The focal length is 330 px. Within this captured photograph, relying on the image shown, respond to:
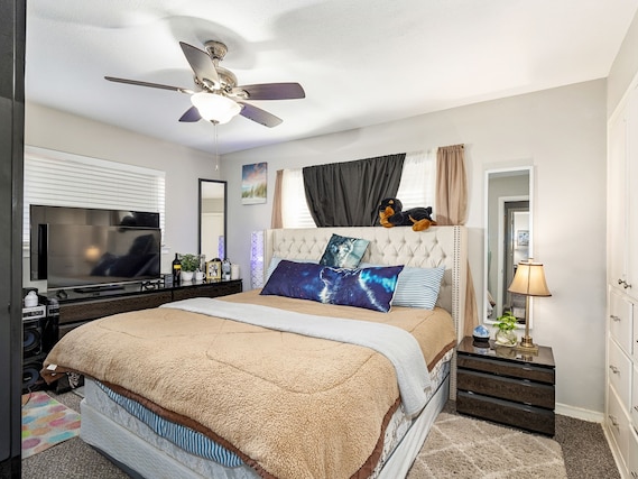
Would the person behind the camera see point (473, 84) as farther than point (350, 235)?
No

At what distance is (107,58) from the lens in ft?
7.92

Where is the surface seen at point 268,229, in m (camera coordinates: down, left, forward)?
(-0.13, 0.64, 4.37)

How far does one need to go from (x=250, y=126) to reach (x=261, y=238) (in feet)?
4.53

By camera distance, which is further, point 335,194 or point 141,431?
point 335,194

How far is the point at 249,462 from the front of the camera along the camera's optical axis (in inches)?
41.7

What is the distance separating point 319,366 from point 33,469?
6.29ft

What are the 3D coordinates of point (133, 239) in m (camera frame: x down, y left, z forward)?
(0.00, 2.03, 3.80)

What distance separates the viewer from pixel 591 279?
2496mm

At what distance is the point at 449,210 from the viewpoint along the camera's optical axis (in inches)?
122

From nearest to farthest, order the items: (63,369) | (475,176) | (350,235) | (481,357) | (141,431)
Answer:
(141,431)
(63,369)
(481,357)
(475,176)
(350,235)

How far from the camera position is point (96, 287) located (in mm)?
3586

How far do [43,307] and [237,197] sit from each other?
2.50 meters

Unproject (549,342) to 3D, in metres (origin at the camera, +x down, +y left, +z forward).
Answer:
(0.84, -1.89, 2.65)

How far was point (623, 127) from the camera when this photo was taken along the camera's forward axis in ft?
6.39

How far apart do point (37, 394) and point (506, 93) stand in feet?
15.6

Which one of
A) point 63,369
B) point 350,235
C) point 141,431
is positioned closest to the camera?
point 141,431

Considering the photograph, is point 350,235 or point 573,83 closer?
point 573,83

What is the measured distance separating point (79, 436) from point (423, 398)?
2299 mm

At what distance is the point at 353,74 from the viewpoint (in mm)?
2546

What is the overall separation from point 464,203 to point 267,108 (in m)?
2.05

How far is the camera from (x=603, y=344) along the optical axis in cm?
245

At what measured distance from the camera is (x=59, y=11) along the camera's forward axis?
1.94 m
